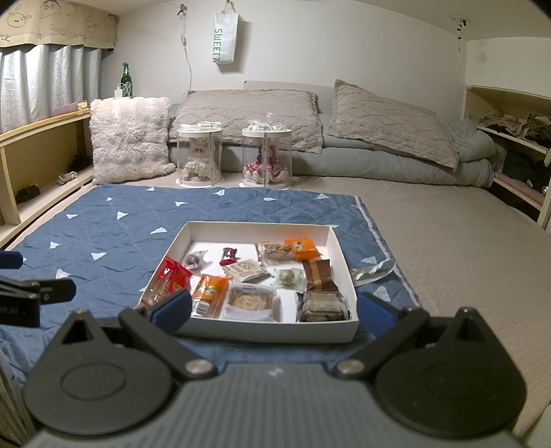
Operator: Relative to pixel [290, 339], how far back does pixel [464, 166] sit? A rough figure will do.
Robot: approx. 74 centimetres
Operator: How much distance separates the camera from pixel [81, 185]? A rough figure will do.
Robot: approx. 81 centimetres
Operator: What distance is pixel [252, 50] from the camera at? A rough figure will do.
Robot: approx. 116 centimetres
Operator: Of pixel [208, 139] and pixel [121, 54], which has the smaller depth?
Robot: pixel [208, 139]
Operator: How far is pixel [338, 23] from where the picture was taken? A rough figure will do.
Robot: approx. 106 centimetres
